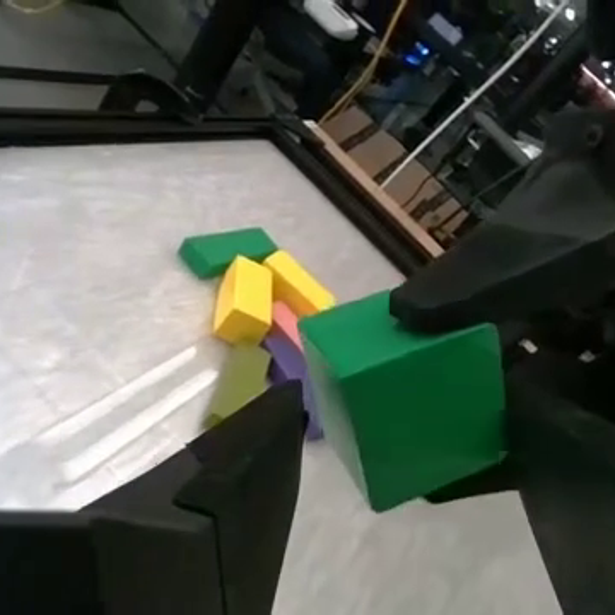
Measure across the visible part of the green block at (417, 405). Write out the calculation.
True size: about 4.0 cm
Edge pixels: (382, 292), (443, 486)
Size in pixels = sqrt((443 - 382)^2 + (486 - 292)^2) = 203 px
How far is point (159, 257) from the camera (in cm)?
39.6
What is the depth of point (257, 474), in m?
0.07
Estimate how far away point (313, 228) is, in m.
0.57
